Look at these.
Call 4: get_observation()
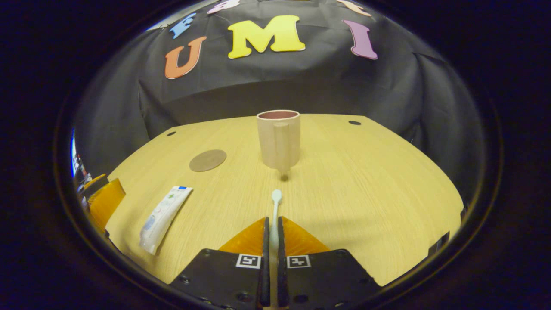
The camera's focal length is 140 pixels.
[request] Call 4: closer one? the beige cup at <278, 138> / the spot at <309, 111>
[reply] The beige cup at <278, 138> is closer.
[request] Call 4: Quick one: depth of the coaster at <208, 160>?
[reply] Its depth is about 0.298 m.
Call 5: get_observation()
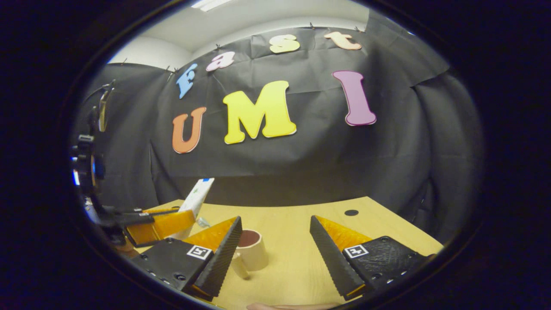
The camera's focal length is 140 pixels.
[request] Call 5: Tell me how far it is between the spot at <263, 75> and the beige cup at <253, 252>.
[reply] My estimate is 0.810 m.
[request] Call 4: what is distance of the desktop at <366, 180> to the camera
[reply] Approximately 0.203 m.
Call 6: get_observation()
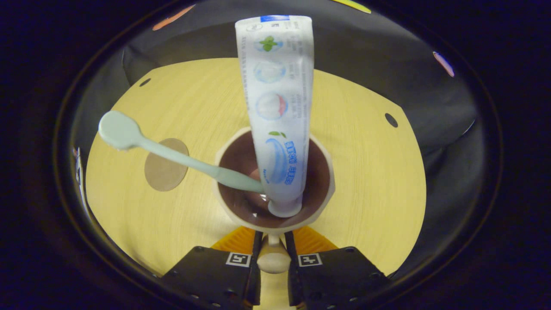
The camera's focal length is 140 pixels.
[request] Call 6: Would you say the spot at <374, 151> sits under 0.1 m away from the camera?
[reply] No
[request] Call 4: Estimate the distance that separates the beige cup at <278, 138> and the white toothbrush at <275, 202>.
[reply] 0.097 m
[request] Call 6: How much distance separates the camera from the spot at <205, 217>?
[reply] 0.156 m, roughly.
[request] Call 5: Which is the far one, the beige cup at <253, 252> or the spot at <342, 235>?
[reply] The beige cup at <253, 252> is the farther one.
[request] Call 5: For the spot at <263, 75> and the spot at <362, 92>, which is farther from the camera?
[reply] The more distant is the spot at <263, 75>.
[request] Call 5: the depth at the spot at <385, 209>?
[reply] Approximately 0.346 m.
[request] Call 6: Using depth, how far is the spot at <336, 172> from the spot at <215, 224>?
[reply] 0.198 m
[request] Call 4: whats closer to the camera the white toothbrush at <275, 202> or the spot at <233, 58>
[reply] The white toothbrush at <275, 202>, it seems.
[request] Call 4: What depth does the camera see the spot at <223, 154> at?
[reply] 0.319 m from the camera.
